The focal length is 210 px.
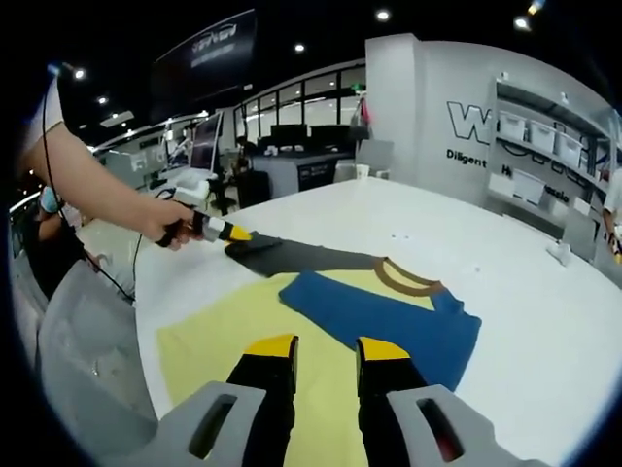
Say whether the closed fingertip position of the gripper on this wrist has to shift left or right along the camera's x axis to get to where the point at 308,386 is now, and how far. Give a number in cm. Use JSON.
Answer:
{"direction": "left", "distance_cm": 2.8}

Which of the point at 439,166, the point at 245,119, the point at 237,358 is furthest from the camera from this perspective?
the point at 245,119

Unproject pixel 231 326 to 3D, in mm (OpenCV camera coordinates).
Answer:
(-136, 124, 268)

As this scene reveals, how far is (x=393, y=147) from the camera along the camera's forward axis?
2.13 m

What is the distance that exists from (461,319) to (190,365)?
40.2 cm

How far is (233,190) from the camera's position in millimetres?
3791

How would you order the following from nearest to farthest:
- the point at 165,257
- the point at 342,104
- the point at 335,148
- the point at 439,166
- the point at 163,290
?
the point at 163,290, the point at 165,257, the point at 439,166, the point at 335,148, the point at 342,104

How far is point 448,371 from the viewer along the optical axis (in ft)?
0.60

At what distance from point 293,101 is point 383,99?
9.178ft

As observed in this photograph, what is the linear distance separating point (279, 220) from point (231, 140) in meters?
6.24

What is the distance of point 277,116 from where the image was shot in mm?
4462

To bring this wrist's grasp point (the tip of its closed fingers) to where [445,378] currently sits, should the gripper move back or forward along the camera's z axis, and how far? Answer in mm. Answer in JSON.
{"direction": "forward", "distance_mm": 47}

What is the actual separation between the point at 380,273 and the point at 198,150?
0.86m

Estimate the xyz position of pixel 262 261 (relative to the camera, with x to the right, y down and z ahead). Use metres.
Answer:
(-0.125, 0.037, 0.418)

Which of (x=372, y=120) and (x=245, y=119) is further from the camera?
(x=245, y=119)

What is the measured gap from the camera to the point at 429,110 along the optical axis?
6.383ft

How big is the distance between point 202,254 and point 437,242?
1.945 ft

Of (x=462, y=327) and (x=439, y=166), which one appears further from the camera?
(x=439, y=166)

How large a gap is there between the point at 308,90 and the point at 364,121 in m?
2.29

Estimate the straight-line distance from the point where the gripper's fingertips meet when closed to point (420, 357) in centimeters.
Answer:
17.0

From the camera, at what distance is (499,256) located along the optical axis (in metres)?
0.41

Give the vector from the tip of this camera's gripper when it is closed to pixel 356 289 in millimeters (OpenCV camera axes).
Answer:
(45, 22, 211)

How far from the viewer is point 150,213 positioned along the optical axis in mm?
249

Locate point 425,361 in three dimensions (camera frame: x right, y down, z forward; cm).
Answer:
(13.0, 15.0, 20.8)

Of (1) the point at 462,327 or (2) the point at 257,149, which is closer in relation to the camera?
(1) the point at 462,327

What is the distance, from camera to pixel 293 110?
4.07 meters

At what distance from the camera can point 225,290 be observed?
13.26 inches
